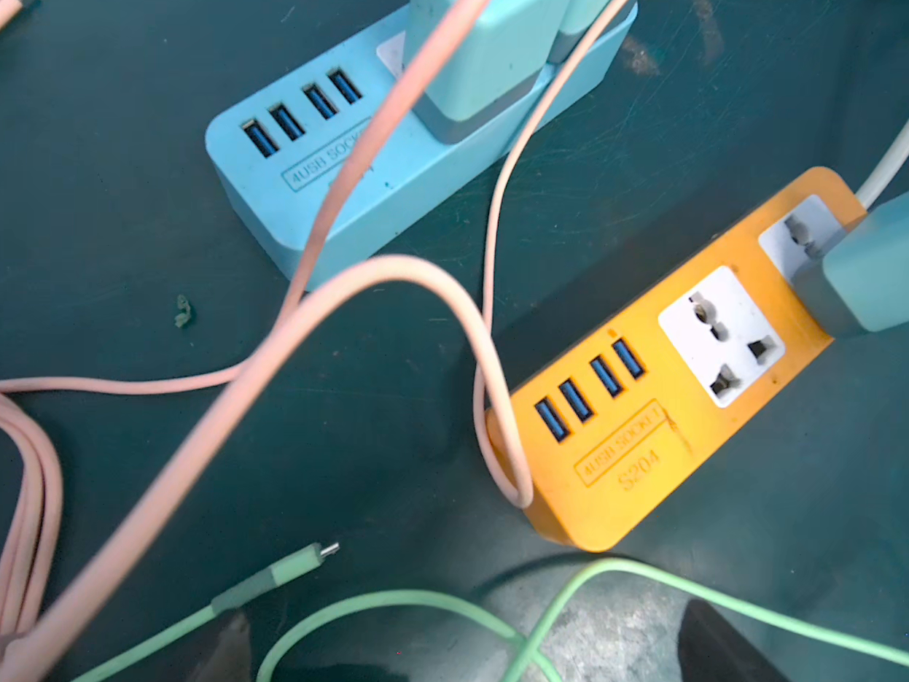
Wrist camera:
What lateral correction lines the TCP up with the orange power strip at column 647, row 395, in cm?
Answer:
Something like 5.6 centimetres to the right.
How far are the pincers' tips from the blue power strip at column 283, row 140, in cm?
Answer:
Something like 12.8 centimetres.
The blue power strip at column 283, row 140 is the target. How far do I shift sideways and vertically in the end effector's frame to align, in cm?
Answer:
It's 5.3 centimetres to the left and 7.0 centimetres up in the gripper's frame.
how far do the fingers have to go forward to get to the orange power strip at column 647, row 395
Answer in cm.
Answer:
Approximately 6.1 centimetres.
